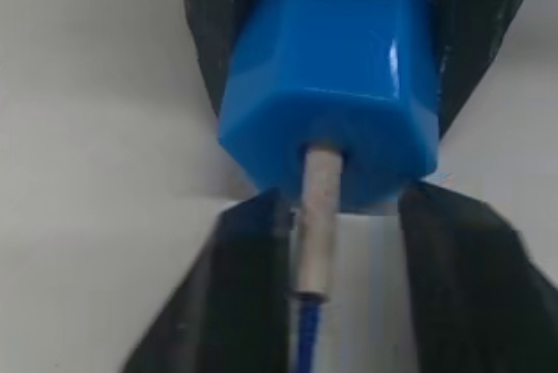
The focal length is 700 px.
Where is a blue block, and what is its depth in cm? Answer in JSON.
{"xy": [332, 59], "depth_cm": 9.2}
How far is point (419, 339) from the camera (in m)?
0.076
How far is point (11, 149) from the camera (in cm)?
11.8
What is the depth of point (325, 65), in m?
0.091
